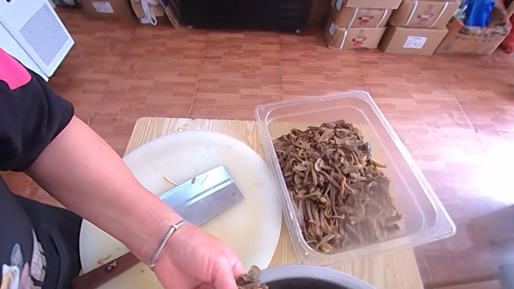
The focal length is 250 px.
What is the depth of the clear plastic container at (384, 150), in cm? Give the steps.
Opposite edges: (330, 94), (379, 253)
True span ~ 33.5 cm
Span in pixels = sqrt((379 - 330)**2 + (253 - 94)**2) = 166 px
Depth = focal length * true span / span in pixels = 250 * 33.5 / 166 = 50.5 cm
